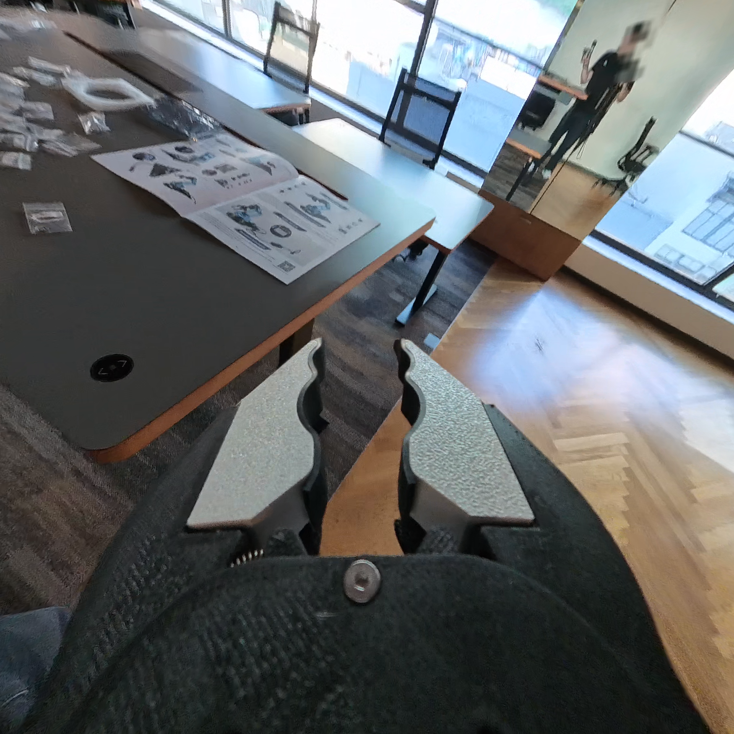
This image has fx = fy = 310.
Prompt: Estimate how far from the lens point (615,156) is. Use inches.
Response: About 84.3in.

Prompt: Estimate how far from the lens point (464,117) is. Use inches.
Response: About 118.6in.

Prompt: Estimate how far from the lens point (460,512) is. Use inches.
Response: About 2.5in.

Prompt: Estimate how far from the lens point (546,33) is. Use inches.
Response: About 95.6in.

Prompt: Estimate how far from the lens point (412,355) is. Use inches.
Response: About 4.6in.

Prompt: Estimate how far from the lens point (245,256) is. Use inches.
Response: About 18.2in.

